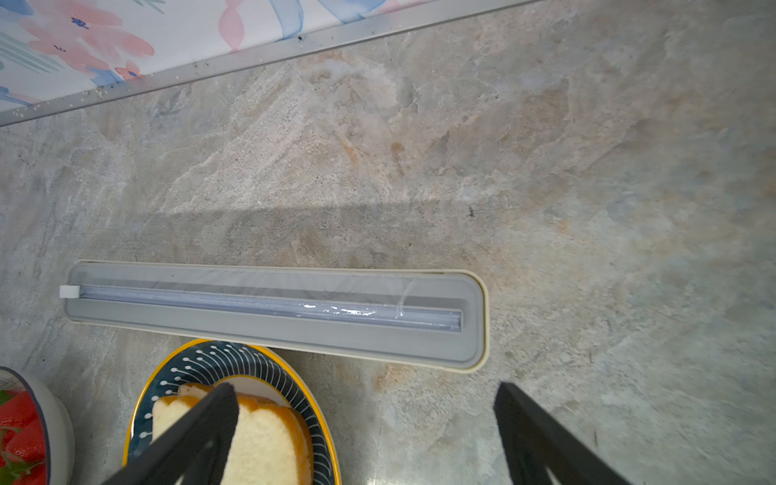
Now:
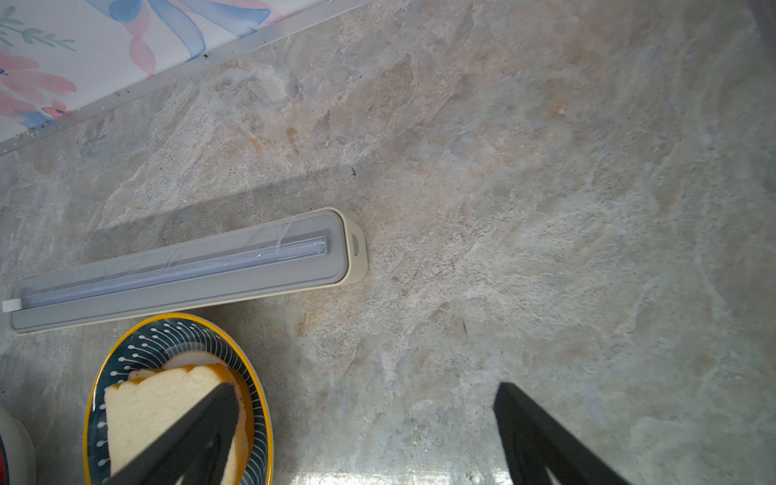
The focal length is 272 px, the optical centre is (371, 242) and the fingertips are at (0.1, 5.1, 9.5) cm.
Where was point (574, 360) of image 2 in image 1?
out of view
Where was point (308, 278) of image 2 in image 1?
[428, 354]
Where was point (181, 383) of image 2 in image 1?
[242, 423]
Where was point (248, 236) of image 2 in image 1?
[354, 281]
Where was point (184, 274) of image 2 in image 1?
[271, 309]
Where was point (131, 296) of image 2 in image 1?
[202, 316]
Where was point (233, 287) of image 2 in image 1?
[328, 339]
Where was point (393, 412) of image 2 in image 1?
out of view
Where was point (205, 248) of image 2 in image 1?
[298, 282]
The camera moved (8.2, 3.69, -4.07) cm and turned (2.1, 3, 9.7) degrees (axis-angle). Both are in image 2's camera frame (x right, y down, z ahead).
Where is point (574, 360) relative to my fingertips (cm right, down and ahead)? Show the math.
Same point in image 1: out of view, so can't triangulate
Depth by eye ≈ 20.6 cm
Right of the camera ≈ 15.5 cm
Down from the camera ≈ 8.4 cm
From the fingertips = (right, down, depth) − fingertips = (15.5, 8.4, 20.6) − (0.1, 5.1, 9.5) = (15.4, 3.3, 11.1) cm
Between the fingers? no
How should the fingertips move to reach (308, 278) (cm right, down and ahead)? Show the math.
Same point in image 1: (428, 354)
Lens distortion: small
Corrected for the turn = (428, 354) rotated by (-2.1, -3, -9.7) degrees = (433, 354)
Shift in x = 433 − 308 = 125 px
Pixels from centre = 433 − 371 = 62 px
Depth = (focal length × move right − pixels from centre × move ahead) ÷ shift = (272 × 8.2 − 62 × (-4.07)) ÷ 125 = (2230.4 − (-252.34)) ÷ 125 = 2482.74 ÷ 125 = 19.9 cm
Right of the camera = (x − centre x) × depth ÷ focal length = (308 − 371) × 19.9 ÷ 272 = -4.6 cm
Down from the camera = (y − centre y) × depth ÷ focal length = (278 − 242) × 19.9 ÷ 272 = 2.6 cm
From the fingertips = (right, down, depth) − fingertips = (-4.6, 2.6, 19.9) − (0.1, 5.1, 9.5) = (-4.7, -2.5, 10.4) cm
Between the fingers? no
